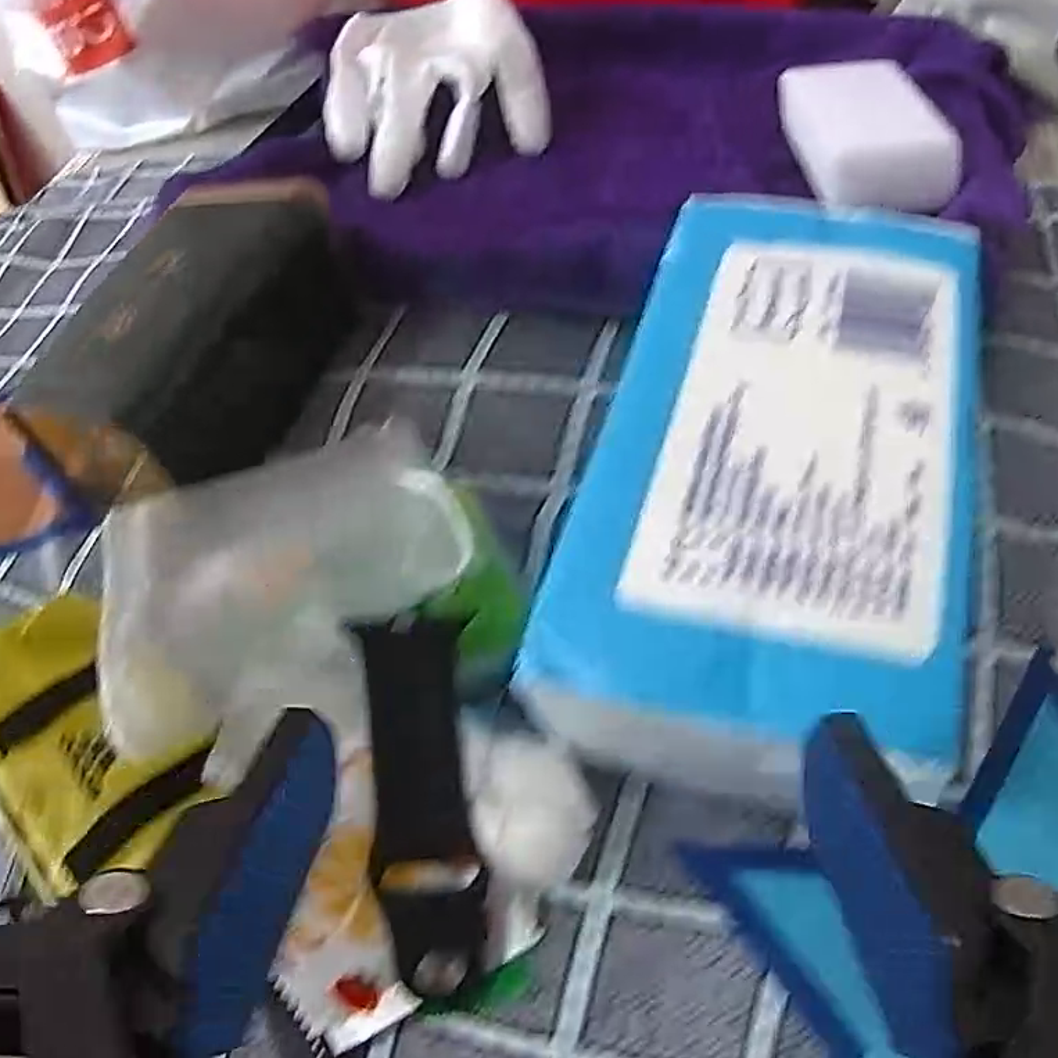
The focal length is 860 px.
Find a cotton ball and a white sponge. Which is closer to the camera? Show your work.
Cotton ball: pixel (534, 809), depth: about 18.3 cm
White sponge: pixel (865, 133), depth: about 27.6 cm
Depths: 18.3 < 27.6
Answer: cotton ball
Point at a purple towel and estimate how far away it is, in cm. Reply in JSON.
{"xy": [664, 94], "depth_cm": 38.1}
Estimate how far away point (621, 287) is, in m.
0.281
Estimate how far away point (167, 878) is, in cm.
7.3
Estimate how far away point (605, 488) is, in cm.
18.8
